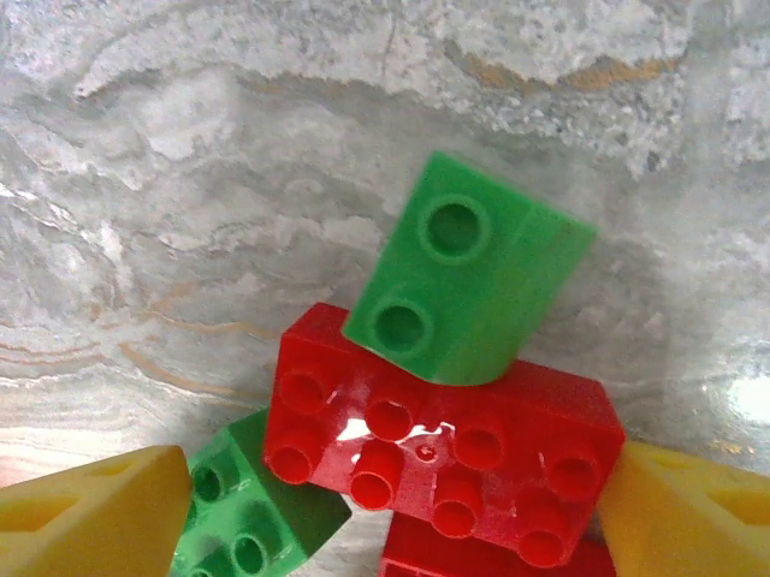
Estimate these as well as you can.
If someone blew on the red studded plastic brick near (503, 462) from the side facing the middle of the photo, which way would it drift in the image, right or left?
Right

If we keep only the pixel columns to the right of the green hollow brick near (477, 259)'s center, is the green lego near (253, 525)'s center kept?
No

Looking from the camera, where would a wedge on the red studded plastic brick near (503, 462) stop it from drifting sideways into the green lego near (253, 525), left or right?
Left

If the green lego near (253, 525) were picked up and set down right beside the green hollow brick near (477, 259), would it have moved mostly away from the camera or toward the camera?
Toward the camera

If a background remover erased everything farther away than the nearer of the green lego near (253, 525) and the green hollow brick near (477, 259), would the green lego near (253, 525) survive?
No

